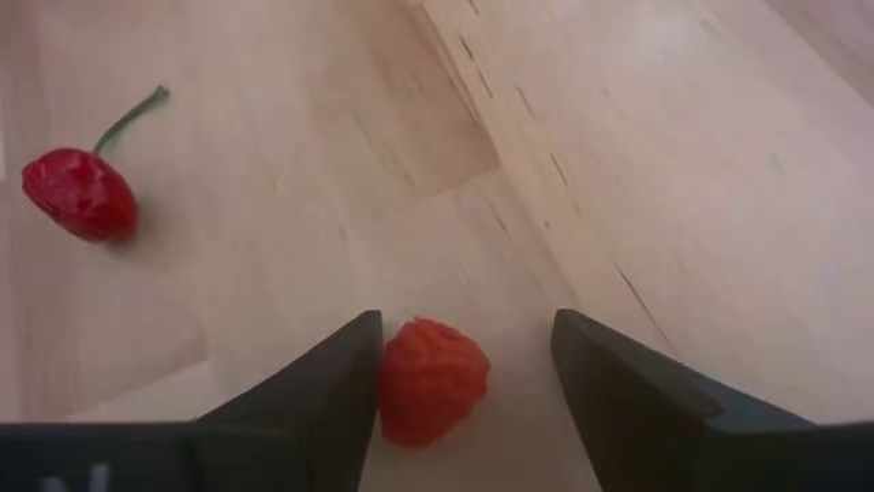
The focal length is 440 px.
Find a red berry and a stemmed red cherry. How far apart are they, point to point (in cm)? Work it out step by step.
Red berry: pixel (433, 380), depth: about 9.0 cm
Stemmed red cherry: pixel (81, 193), depth: about 10.6 cm
Gap in the image plane: about 9.4 cm
Depth gap = 10.6 - 9.0 = 1.6 cm
Distance = sqrt(gap in the image plane^2 + depth gap^2) = sqrt(9.4^2 + 1.6^2) = 9.5 cm
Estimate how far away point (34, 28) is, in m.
0.144
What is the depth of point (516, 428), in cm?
9.7
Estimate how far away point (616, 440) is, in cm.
7.8
